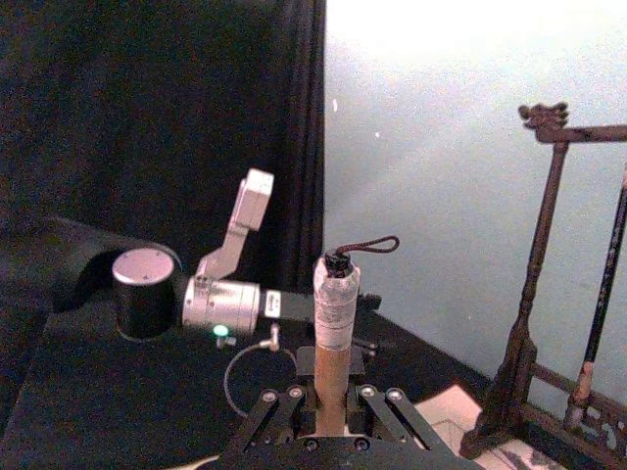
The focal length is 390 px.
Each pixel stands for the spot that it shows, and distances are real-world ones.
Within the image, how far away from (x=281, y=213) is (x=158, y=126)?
367mm

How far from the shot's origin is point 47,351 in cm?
54.6

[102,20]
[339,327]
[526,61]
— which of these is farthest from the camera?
[102,20]

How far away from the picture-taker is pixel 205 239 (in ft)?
3.014

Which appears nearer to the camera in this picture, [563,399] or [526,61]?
[563,399]

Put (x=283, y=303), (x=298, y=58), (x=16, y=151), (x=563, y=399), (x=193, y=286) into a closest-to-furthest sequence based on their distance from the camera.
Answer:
(x=193, y=286) < (x=283, y=303) < (x=563, y=399) < (x=16, y=151) < (x=298, y=58)

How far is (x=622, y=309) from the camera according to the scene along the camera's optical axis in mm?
432

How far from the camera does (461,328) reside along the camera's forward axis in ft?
2.066

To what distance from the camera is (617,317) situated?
43.6 centimetres

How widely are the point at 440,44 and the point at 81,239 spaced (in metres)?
0.627

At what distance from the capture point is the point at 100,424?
0.411m

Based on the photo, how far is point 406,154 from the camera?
0.743 meters

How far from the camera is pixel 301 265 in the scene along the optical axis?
1.028 metres

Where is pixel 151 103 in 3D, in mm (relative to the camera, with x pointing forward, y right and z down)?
(813, -339, -280)

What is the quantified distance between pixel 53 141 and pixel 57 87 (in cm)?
10.1

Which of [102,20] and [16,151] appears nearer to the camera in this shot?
[16,151]

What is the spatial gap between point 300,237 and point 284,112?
0.326 meters

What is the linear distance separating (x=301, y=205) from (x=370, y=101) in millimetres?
316

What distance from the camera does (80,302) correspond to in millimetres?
400

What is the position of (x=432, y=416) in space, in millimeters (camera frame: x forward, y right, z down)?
(470, 149, 223)

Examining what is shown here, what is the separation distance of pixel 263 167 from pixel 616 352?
2.554ft

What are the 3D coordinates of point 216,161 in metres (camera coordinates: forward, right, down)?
(0.908, -0.224, -0.175)
